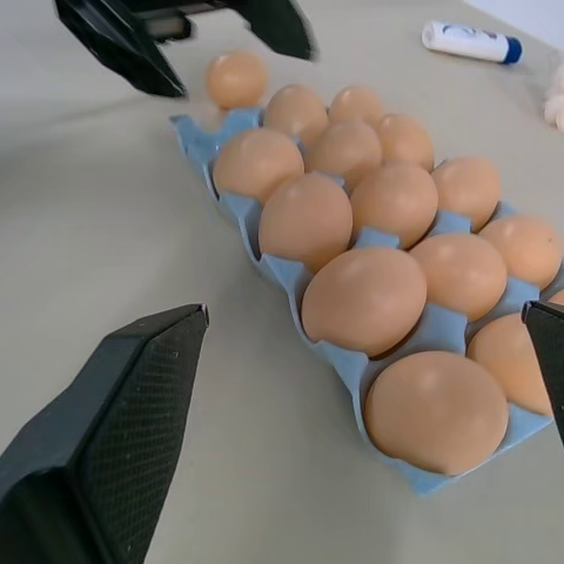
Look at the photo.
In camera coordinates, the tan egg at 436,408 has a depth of 0.153 metres.
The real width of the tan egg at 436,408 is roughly 0.047 metres.
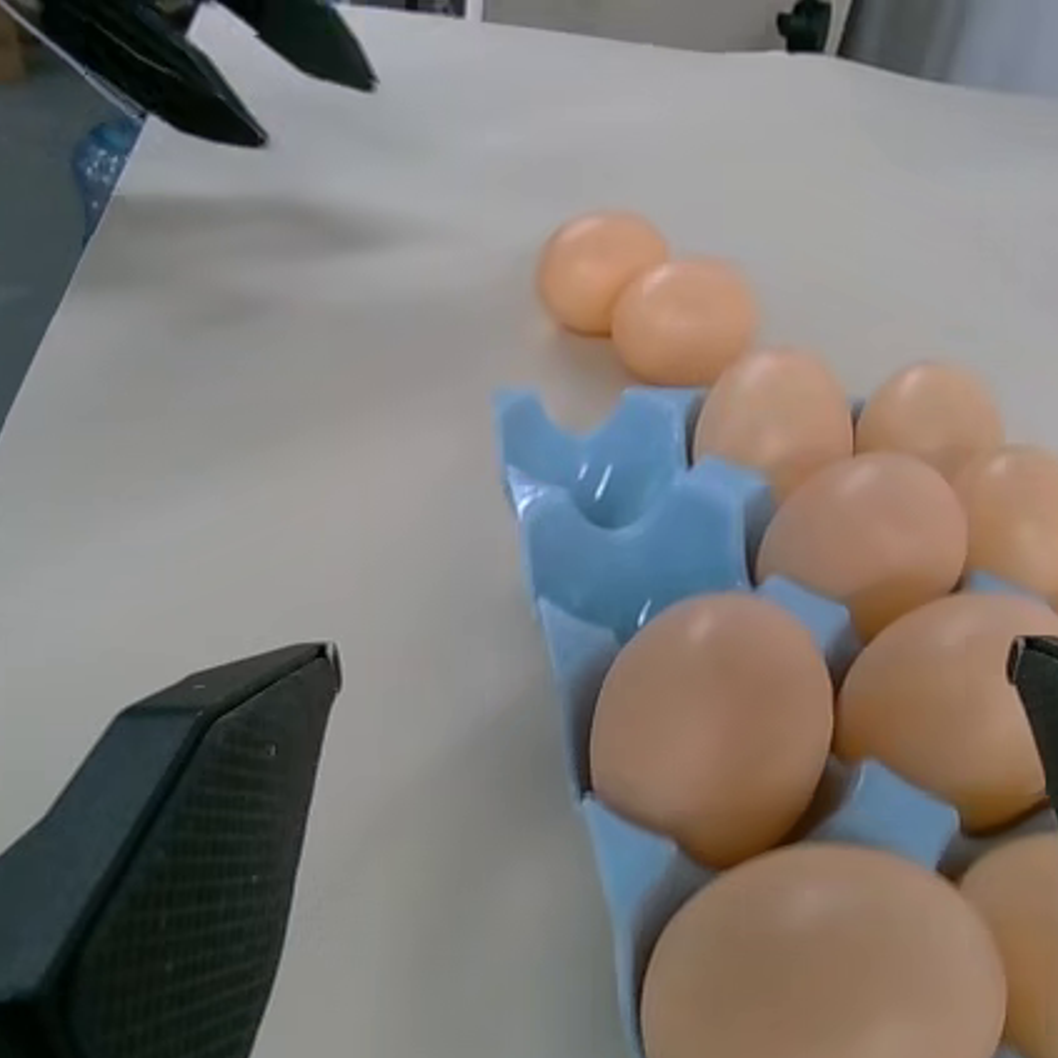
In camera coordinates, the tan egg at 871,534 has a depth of 0.214 metres.
